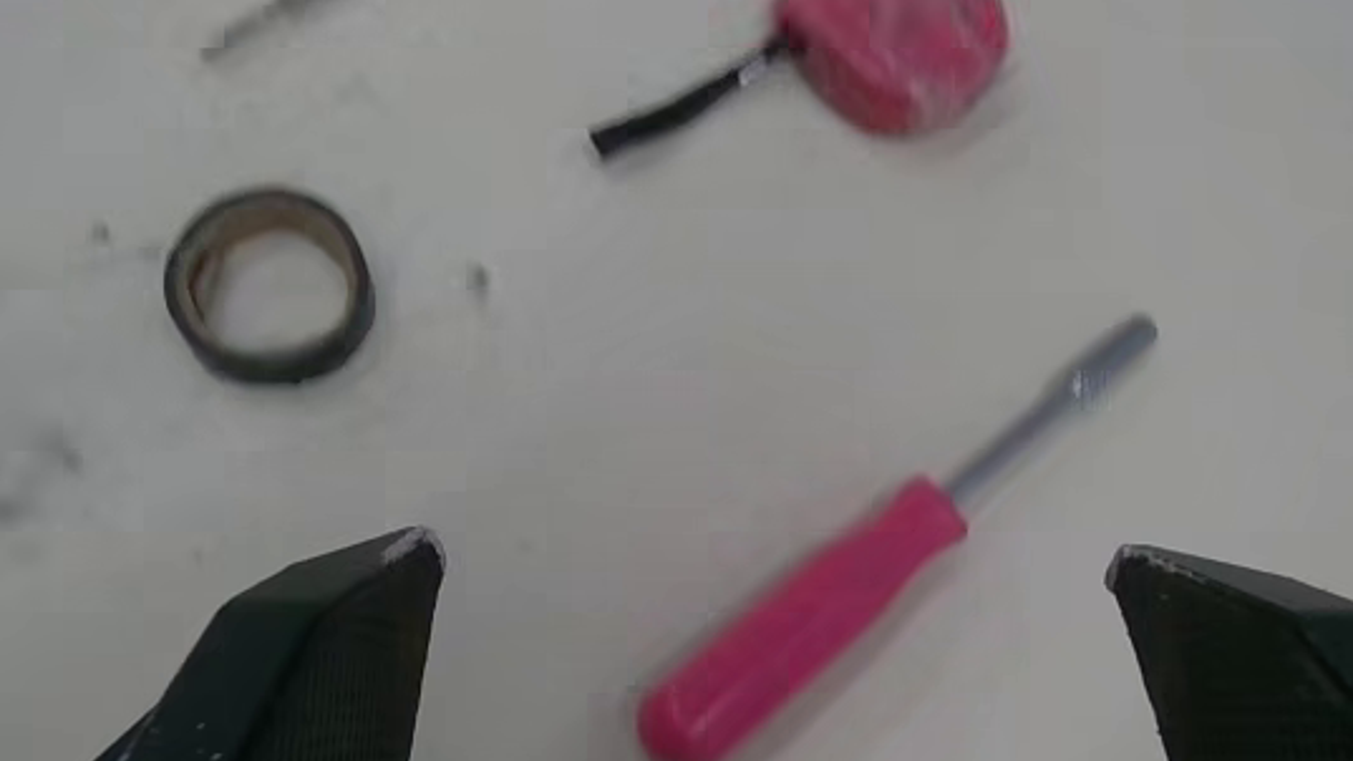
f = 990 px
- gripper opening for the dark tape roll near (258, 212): 4.0cm
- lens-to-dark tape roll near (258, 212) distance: 21.2cm
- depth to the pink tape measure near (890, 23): 24.8cm
